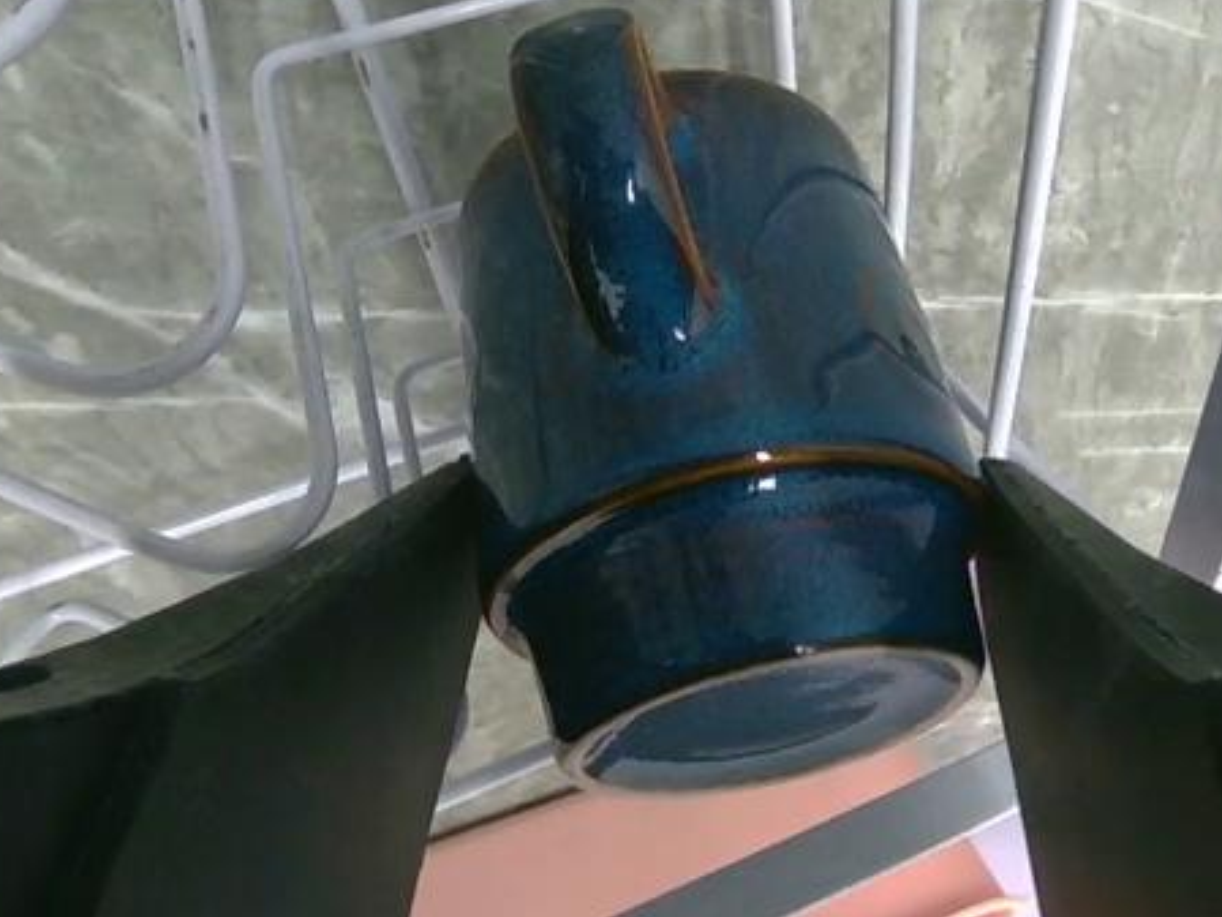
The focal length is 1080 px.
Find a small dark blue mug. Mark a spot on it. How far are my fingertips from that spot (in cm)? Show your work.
Where the fingertips would meet: at (725, 481), depth ≈ 14.9 cm
Small dark blue mug: at (728, 469), depth ≈ 11.4 cm
Forward = object depth − fingertip depth = 11.4 − 14.9 = -3.5 cm
Right of the fingertips ≈ 0.2 cm
Down from the fingertips ≈ -0.6 cm
Straight-line distance = √(forward² + right² + down²) = √((-3.5)² + 0.2² + (-0.6)²) = 3.6 cm
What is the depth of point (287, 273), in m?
0.188
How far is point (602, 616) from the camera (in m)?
0.115
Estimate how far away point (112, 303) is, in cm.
17.9
